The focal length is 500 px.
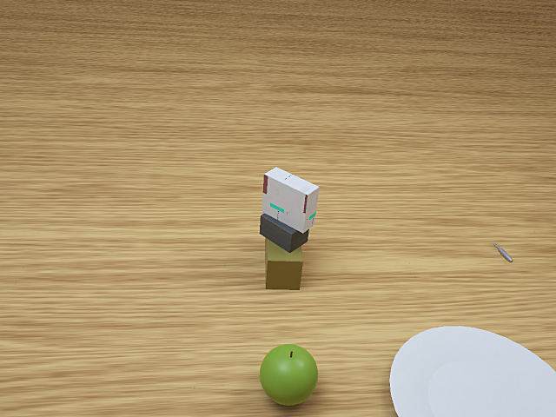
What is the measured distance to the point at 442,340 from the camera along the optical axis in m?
0.707

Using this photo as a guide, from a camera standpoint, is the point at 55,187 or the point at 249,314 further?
the point at 55,187

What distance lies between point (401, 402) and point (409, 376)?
0.150 ft

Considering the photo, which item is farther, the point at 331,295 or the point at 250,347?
the point at 331,295

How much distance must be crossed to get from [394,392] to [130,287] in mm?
416

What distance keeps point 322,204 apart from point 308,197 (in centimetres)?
28.4

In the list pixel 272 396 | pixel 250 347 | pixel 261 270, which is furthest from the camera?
pixel 261 270

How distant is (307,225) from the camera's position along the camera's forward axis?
2.446 feet

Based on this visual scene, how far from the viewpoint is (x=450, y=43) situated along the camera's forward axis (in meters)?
1.986

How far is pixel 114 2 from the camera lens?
2.158 m

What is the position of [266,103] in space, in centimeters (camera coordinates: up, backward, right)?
(28.9, -137.6, -3.2)

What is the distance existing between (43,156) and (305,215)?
2.143 ft

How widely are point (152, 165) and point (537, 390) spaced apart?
809 mm

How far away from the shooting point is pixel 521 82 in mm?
1662

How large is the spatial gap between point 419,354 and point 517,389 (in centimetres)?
13.1

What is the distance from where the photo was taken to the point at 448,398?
2.100ft

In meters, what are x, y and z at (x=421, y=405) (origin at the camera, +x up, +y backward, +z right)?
(-0.247, -0.624, 0.180)

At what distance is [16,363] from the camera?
64.4 cm

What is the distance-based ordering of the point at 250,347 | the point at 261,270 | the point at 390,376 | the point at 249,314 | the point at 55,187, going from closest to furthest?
the point at 390,376 < the point at 250,347 < the point at 249,314 < the point at 261,270 < the point at 55,187

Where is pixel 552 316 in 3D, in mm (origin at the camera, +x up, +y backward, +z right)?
(-169, -778, 428)

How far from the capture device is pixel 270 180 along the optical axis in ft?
2.426

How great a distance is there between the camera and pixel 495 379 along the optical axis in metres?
0.669
